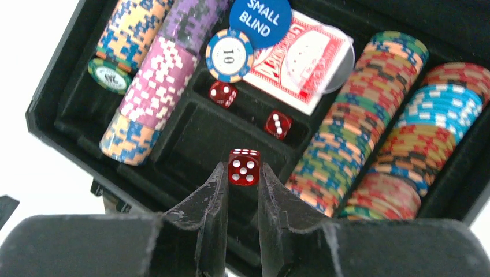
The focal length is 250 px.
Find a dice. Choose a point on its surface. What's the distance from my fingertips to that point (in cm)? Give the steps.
Where the fingertips would meet: at (244, 166), depth: about 14.9 cm
Dice: at (244, 158), depth: about 13.6 cm
Ahead = object depth - fingertip depth = 13.6 - 14.9 = -1.3 cm
Right of the fingertips: about 0.0 cm
Down from the fingertips: about -0.6 cm
Distance = sqrt(ahead^2 + right^2 + down^2) = sqrt((-1.3)^2 + 0.0^2 + (-0.6)^2) = 1.4 cm
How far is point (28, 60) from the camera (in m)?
0.27
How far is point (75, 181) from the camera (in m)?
0.26
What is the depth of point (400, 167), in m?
0.16
